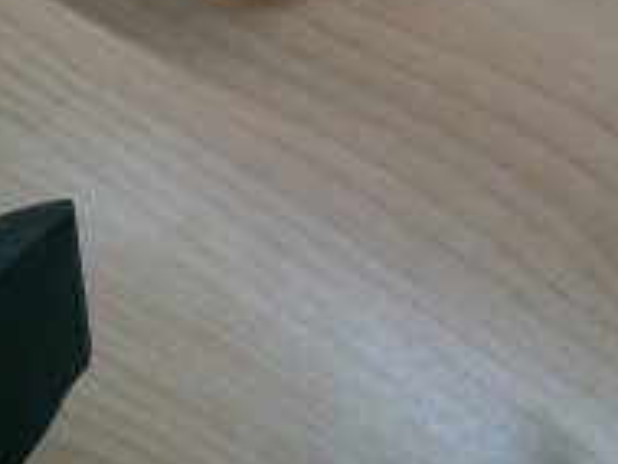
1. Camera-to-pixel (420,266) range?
0.147 meters.
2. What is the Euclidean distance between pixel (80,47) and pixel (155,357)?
0.086 meters.
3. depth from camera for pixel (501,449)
0.129 meters.
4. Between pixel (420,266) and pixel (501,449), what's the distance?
0.039 meters.
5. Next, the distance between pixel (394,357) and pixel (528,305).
0.030 meters.
